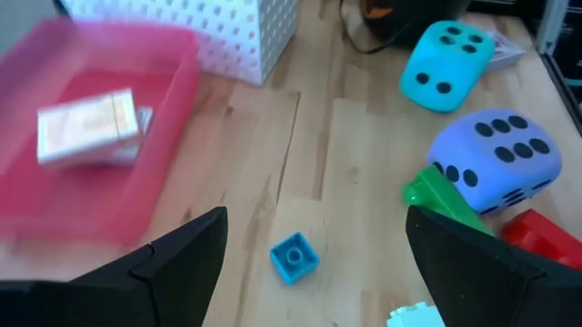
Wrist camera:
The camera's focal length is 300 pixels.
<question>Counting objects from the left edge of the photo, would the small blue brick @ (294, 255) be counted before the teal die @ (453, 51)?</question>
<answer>Yes</answer>
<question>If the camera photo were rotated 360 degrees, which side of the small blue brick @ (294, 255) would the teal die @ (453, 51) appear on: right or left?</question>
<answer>Right</answer>
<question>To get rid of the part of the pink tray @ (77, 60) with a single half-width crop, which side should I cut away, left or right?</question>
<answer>Left</answer>
